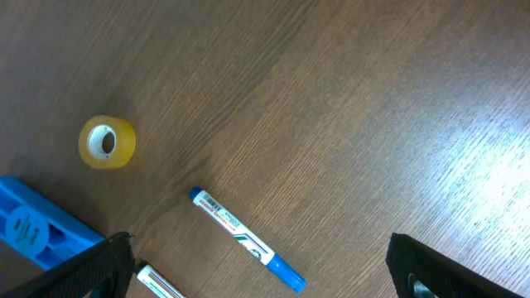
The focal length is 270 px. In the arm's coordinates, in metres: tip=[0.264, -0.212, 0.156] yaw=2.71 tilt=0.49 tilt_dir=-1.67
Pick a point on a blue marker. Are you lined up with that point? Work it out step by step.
Blue marker: at (247, 240)
Spot straight below the gripper: (292, 189)
Error right in the image ≈ -0.043 m
Error up in the image ≈ -0.047 m
Image right, in the arm's axes = (cos(yaw), sin(yaw)) = (cos(2.71), sin(2.71)) = (-0.908, 0.418)
Image up, in the arm's axes = (-sin(yaw), cos(yaw)) = (-0.418, -0.908)
Move = error right * image right + error up * image up = -0.043 * (-0.908, 0.418) + (-0.047) * (-0.418, -0.908) = (0.059, 0.025) m
Target = tip + move = (0.264, -0.212) + (0.059, 0.025) = (0.323, -0.187) m
Length of the move = sqrt(0.059^2 + 0.025^2) = 0.064 m
Lined up (within 0.02 m)? 0.064 >= 0.02, so no
